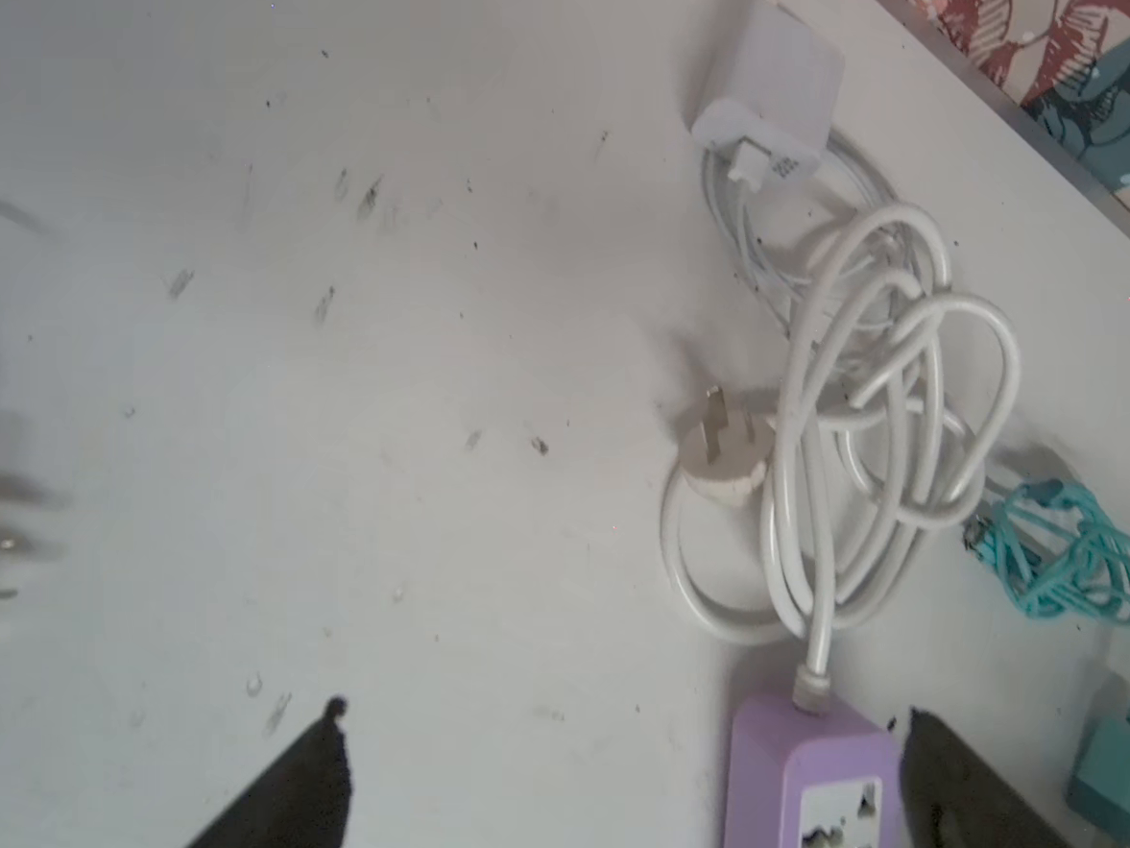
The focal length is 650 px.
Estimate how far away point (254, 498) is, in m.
0.198
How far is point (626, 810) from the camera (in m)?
0.232
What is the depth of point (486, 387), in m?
0.228
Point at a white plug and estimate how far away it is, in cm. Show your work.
Position in the image: (724, 454)
Endpoints: (703, 495), (750, 413)
Size in pixels = √((750 − 703)² + (495 − 413)²) = 95 px
Real size ≈ 3.4 cm
Distance = focal length × real size / size in pixels = 650 × 3.4 / 95 = 23.3 cm
